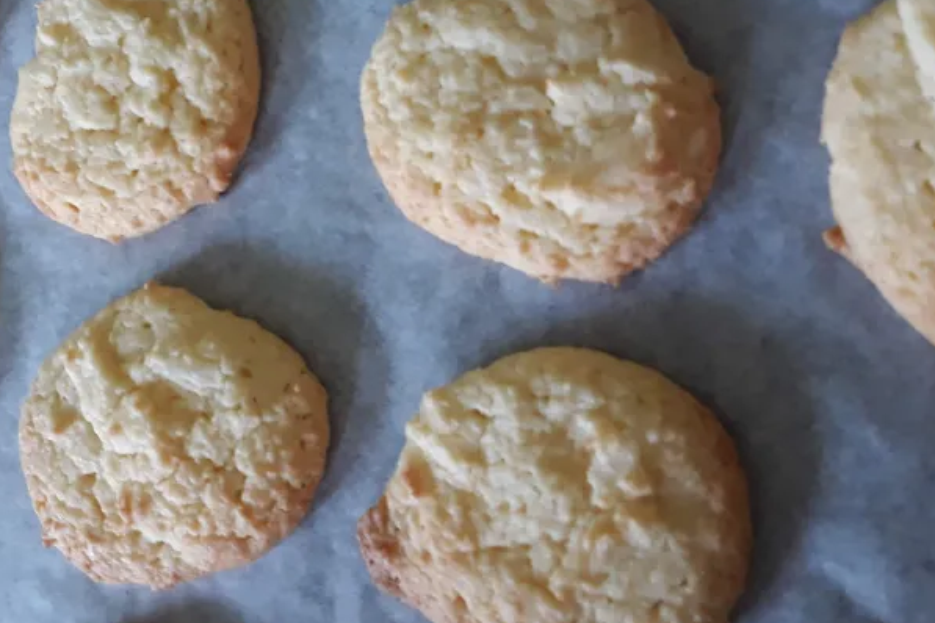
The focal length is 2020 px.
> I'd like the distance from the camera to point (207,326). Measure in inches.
15
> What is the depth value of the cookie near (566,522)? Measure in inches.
13
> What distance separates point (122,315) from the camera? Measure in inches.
15
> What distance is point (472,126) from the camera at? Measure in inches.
14
